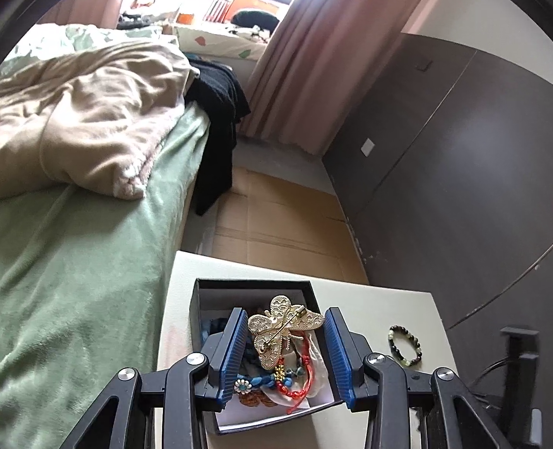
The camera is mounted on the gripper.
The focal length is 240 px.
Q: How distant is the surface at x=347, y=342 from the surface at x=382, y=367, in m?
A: I get 0.019 m.
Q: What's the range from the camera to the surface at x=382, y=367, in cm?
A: Close to 6.4 cm.
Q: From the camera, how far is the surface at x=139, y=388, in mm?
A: About 56 mm.
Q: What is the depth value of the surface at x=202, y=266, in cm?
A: About 24.8 cm.
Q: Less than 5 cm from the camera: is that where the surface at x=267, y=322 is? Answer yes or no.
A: No
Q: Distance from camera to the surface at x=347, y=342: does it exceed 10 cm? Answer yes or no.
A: No
